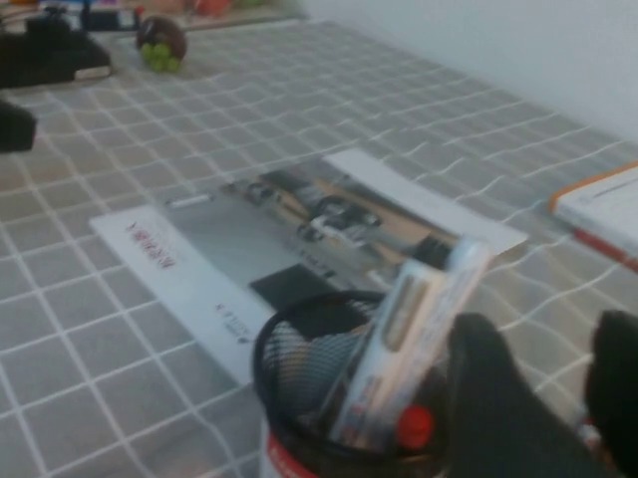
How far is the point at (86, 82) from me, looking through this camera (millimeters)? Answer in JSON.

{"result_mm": 726}

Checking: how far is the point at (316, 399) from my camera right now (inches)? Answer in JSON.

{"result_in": 10.6}

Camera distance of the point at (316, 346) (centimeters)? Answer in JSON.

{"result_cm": 26.6}

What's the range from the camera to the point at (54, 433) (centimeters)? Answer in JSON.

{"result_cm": 31.1}

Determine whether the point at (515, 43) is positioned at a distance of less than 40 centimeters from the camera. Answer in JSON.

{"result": false}

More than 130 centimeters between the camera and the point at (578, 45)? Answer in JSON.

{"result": false}

